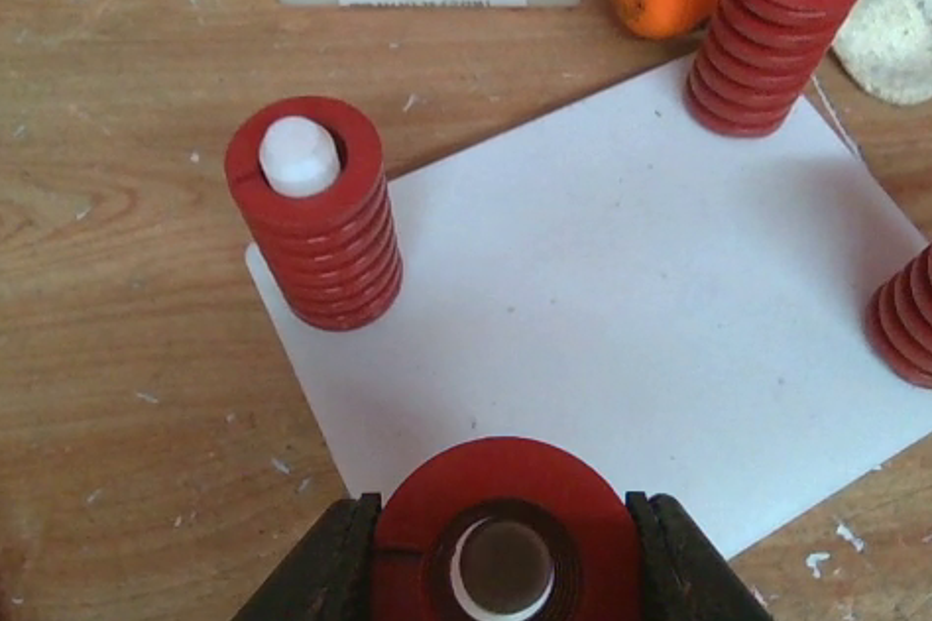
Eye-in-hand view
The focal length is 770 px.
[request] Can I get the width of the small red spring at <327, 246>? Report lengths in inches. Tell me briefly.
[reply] The width across the small red spring at <327, 246> works out to 1.0 inches.
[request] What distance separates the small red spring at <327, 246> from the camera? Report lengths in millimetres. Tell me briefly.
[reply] The range from the camera to the small red spring at <327, 246> is 147 millimetres.
